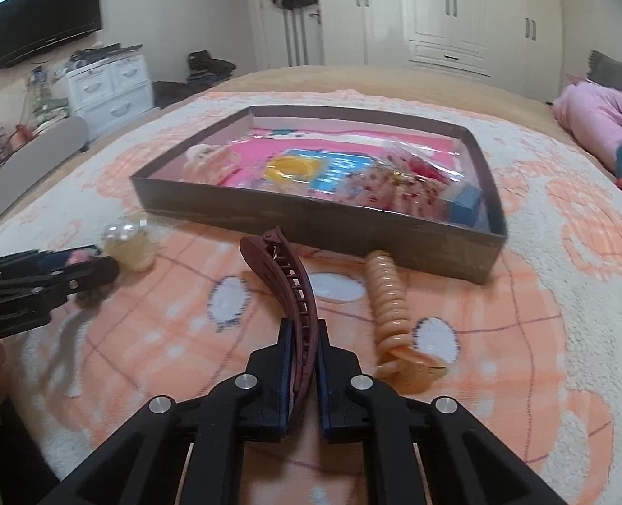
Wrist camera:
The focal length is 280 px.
Less than 10 centimetres between the lens and the spot at column 222, row 171? No
Which is closer to the camera if you compare the spot at column 175, row 192 and the spot at column 246, row 314? The spot at column 246, row 314
The spot at column 172, row 260 — depth in centimetres? Roughly is fine. 18 centimetres
Check whether the spot at column 478, row 103 lies at a greater depth than the spot at column 338, row 296. Yes
Please tell me the depth of the spot at column 324, row 99 as seen from the camera. Use centimetres. Roughly is fine. 51 centimetres
how far is it the spot at column 172, row 260 to the spot at column 478, row 103
Use centimetres. Roughly is fine. 87 centimetres
